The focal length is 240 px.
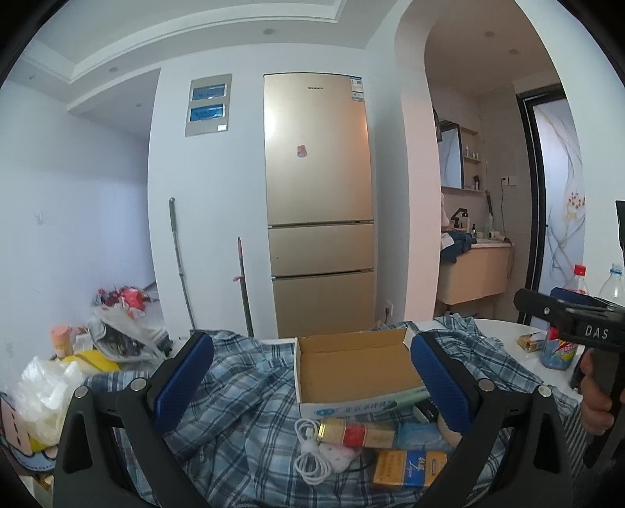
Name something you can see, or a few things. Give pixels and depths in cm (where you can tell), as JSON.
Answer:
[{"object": "white cable", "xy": [309, 457]}, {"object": "open cardboard box", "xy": [352, 371], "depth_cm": 40.5}, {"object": "plaid cloth", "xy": [242, 430], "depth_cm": 25.8}]

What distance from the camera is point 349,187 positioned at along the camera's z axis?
3.669 feet

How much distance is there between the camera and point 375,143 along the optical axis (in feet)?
5.15

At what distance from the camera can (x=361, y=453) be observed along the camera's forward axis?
22.5cm

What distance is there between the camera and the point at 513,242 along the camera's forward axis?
1512 millimetres

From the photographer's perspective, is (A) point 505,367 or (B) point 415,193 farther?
(B) point 415,193

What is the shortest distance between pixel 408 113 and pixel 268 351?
1.43m

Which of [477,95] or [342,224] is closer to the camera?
[342,224]

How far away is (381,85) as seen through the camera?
129.7 centimetres

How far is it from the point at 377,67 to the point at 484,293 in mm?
1864

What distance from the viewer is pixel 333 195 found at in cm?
111.6

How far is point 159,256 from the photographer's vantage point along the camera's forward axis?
4.991 feet

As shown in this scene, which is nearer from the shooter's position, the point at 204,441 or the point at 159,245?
the point at 204,441

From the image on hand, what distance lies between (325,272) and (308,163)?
53.5 cm

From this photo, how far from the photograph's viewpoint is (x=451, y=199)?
1.72 meters

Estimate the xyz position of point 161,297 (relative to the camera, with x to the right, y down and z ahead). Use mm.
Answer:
(-1170, 265, 1582)

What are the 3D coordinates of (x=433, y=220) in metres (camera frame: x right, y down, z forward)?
(0.722, -0.256, 1.294)

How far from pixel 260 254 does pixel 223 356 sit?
1.25m
